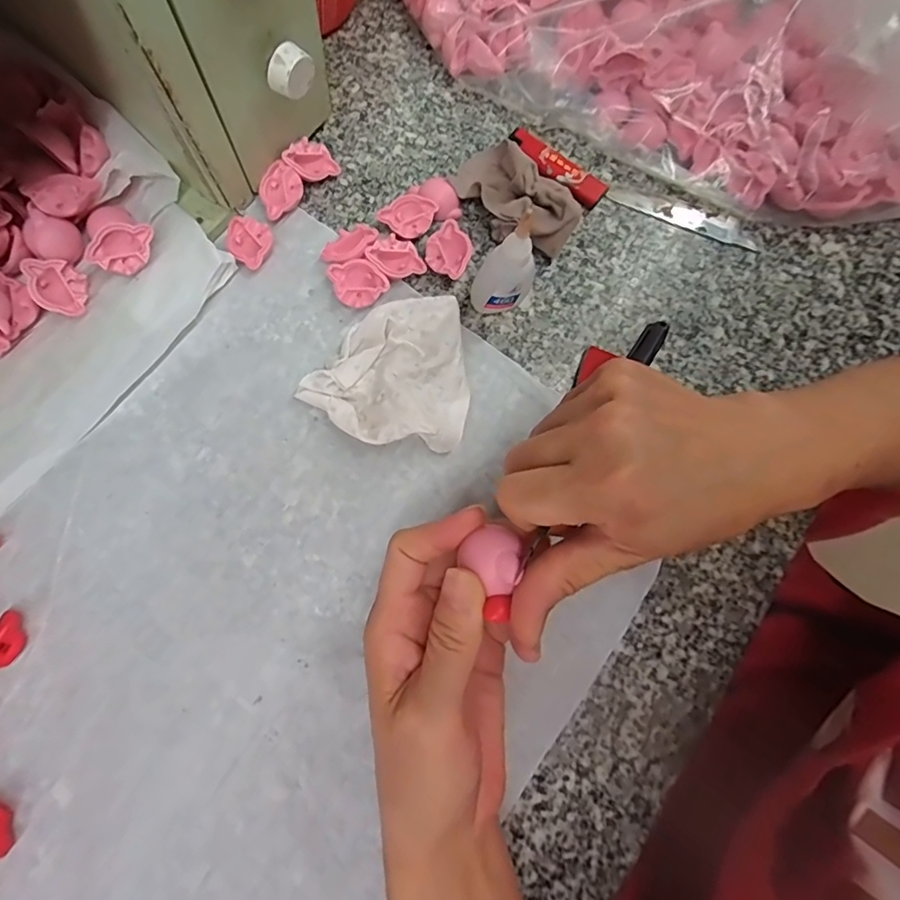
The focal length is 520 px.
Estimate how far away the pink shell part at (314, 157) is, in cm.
34.6
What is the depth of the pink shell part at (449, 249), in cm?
32.8
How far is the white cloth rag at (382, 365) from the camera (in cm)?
29.9
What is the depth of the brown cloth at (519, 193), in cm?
33.4
